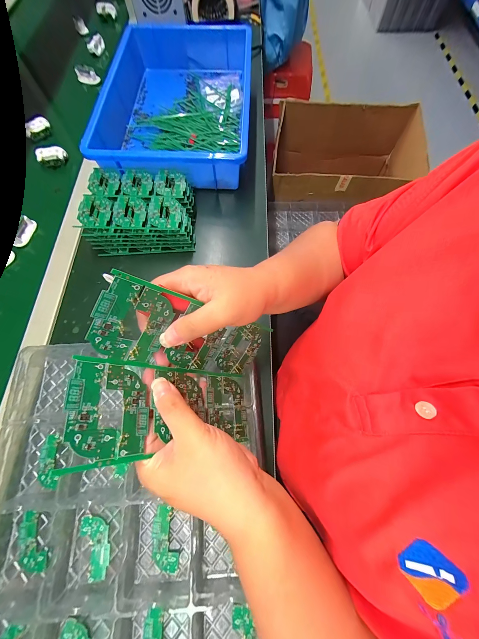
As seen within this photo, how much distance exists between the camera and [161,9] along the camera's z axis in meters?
0.554

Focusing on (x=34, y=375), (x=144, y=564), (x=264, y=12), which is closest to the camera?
(x=144, y=564)

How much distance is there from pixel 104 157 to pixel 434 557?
604mm

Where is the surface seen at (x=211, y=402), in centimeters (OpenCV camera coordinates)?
(-2.8, 8.2, 23.4)

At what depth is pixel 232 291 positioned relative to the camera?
0.609 ft

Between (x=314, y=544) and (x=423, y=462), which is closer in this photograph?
(x=423, y=462)

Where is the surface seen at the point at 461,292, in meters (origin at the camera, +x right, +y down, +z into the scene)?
(0.151, -0.018, 0.162)

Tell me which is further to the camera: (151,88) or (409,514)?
(151,88)

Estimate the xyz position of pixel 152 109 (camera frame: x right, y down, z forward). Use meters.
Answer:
(-0.204, -0.494, 0.558)

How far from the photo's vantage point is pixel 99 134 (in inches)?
17.47

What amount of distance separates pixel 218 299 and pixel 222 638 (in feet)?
1.162

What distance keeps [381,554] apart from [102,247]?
0.501m

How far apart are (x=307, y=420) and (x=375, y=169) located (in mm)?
1282

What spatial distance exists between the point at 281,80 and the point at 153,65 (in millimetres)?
820

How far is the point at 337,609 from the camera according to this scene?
158 mm

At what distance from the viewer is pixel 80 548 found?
27.4cm

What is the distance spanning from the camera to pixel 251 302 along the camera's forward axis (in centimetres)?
19.5

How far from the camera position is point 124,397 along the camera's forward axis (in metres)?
0.173

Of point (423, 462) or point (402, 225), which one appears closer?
point (423, 462)

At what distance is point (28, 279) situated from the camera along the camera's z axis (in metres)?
0.465

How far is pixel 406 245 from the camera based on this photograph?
202 mm

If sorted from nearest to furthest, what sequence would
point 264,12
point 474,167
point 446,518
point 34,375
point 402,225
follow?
point 446,518
point 474,167
point 402,225
point 34,375
point 264,12

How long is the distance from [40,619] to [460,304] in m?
0.456
